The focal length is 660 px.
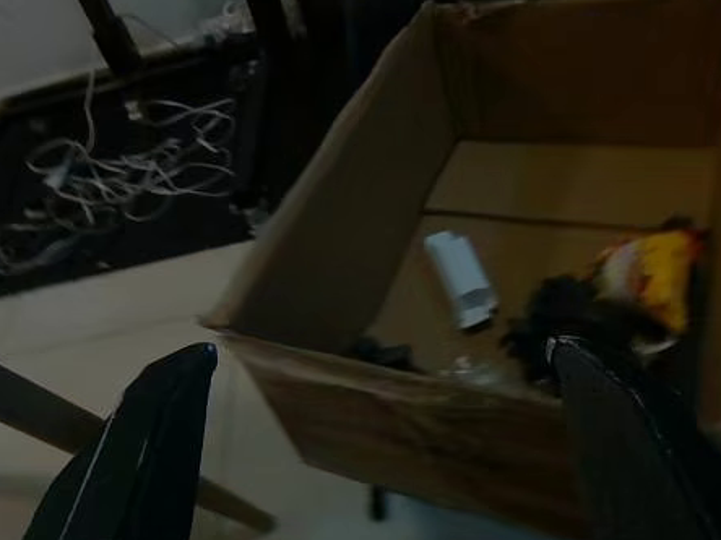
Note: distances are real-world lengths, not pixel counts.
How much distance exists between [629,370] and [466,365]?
18.85 inches

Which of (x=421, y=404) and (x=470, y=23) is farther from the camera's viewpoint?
(x=470, y=23)

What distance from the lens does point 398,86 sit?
0.630m

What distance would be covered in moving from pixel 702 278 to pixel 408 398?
0.937 ft

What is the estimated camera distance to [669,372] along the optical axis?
0.478 metres

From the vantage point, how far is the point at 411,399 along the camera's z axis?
0.378 metres

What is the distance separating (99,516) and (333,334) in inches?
19.14

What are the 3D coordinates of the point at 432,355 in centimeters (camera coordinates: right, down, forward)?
(6.4, 7.5, 57.9)

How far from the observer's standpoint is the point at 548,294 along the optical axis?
0.536 metres

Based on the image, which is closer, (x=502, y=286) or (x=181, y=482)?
(x=181, y=482)

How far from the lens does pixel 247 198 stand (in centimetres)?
127.8

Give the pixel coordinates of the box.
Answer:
(349, 242)

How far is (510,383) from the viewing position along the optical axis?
50.6 cm

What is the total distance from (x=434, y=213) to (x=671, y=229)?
0.753 ft

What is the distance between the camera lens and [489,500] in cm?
45.2

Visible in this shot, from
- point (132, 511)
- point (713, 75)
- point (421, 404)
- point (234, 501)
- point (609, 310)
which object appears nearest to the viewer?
point (132, 511)

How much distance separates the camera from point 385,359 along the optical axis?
0.489 metres

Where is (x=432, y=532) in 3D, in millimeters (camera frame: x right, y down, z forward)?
(95, 346, 869)
